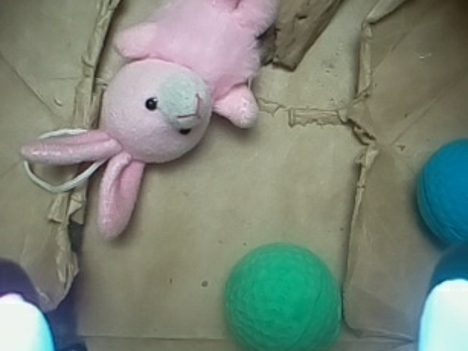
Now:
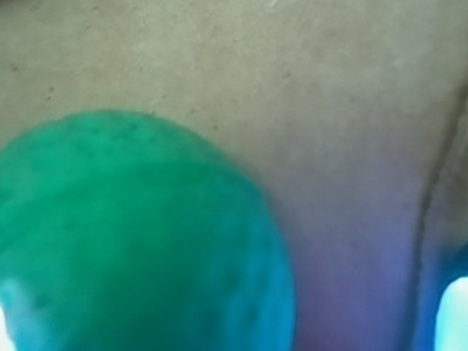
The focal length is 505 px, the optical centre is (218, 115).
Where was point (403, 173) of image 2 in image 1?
[326, 219]
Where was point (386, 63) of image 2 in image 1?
[317, 183]
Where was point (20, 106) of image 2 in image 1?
[191, 207]
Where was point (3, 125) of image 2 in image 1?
[185, 215]
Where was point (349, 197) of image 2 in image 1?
[310, 229]
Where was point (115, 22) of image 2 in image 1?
[224, 174]
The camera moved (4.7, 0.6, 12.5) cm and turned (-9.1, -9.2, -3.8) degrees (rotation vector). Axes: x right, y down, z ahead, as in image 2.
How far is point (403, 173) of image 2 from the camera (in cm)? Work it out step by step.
Same point in image 1: (326, 219)
Lens distortion: small
Without the rotation = (326, 219) rotated by (9.1, 9.2, 3.8) degrees = (407, 150)
Shift in y = 150 - 173 = -23 px
Pixels from centre = 150 - 115 = 35 px
Depth = (focal length * move down - pixels from centre * move ahead) / shift = (505 * 0.6 - 35 * 12.5) / (-23) = (303 - 437.5) / (-23) = -134.5 / (-23) = 5.8 cm
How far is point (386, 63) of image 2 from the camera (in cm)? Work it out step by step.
Same point in image 1: (317, 183)
Lens distortion: small
Without the rotation = (317, 183) rotated by (9.1, 9.2, 3.8) degrees = (401, 113)
Shift in y = 113 - 63 = 50 px
Pixels from centre = 113 - 115 = -2 px
Depth = (focal length * move down - pixels from centre * move ahead) / shift = (505 * 0.6 - (-2) * 12.5) / 50 = (303 - (-25)) / 50 = 328 / 50 = 6.6 cm
